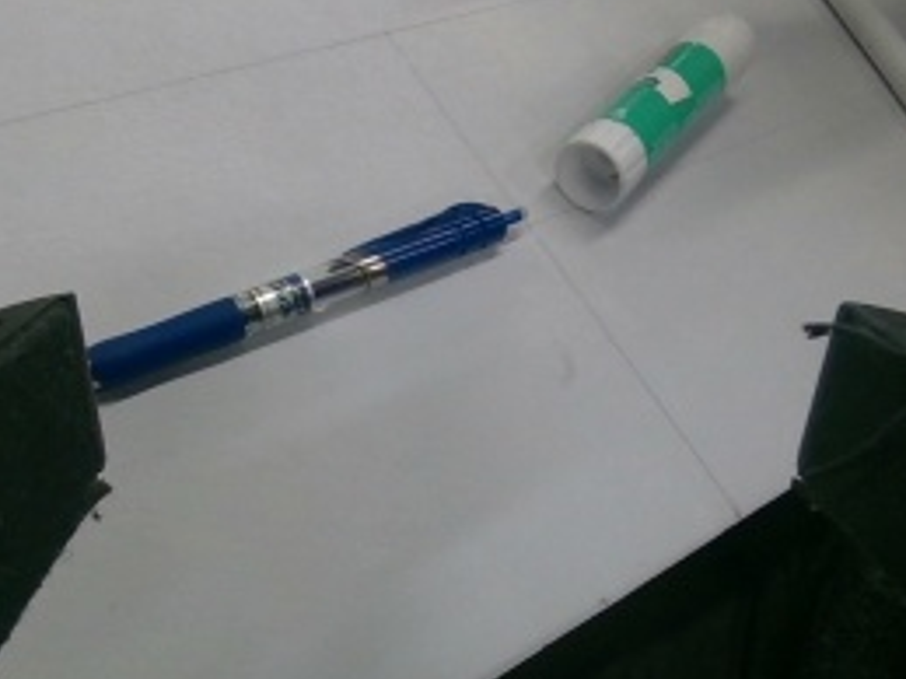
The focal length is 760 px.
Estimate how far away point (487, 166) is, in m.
0.25
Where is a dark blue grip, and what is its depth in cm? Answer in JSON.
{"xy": [138, 355], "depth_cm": 18.6}
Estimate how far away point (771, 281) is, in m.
0.25
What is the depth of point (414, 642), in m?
0.18
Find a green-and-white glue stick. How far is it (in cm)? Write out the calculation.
Position in the image: (606, 155)
Endpoints: (635, 89), (679, 134)
Apparent size = √((679 − 635)² + (134 − 89)²) = 63 px
Real size ≈ 2.0 cm
Depth = focal length × real size ÷ apparent size = 760 × 2.0 ÷ 63 = 24.1 cm
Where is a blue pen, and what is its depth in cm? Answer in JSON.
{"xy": [463, 232], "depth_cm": 22.4}
